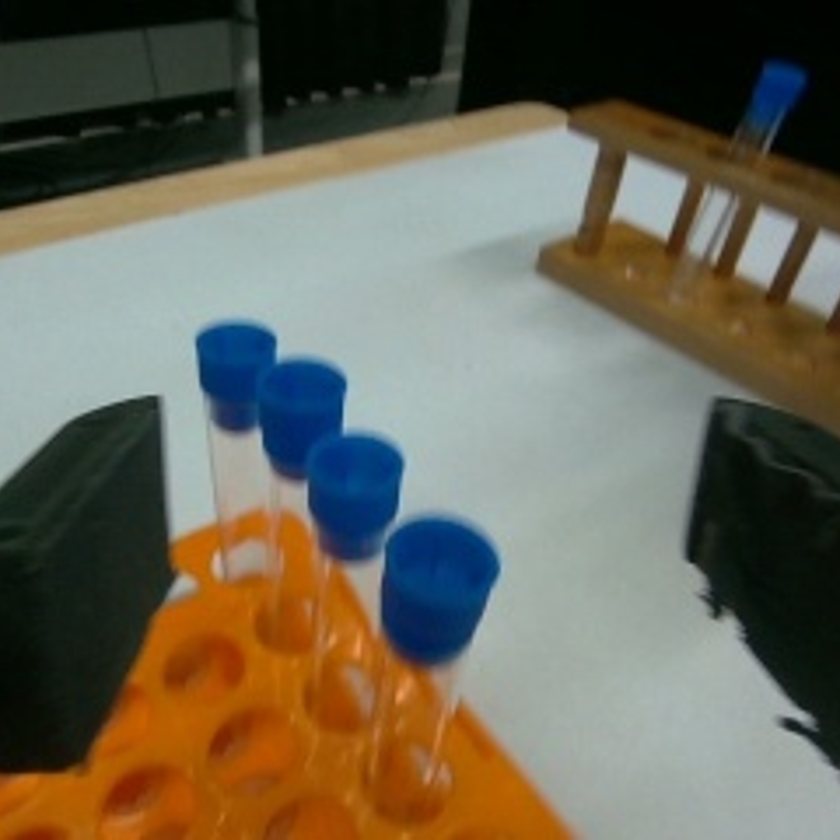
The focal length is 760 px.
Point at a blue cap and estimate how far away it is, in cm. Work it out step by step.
Pixel: (439, 575)
Endpoints: (441, 519), (441, 663)
Size in pixels = 663 - 519 = 144 px
Actual size ≈ 2.1 cm
Distance = focal length · actual size / size in pixels = 760 · 2.1 / 144 = 11.1 cm
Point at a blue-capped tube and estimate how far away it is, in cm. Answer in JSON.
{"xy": [232, 341], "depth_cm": 15.5}
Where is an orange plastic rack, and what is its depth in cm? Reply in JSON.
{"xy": [218, 761], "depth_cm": 15.5}
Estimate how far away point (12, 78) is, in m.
1.53
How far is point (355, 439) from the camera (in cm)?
13.3
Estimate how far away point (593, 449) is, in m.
0.30
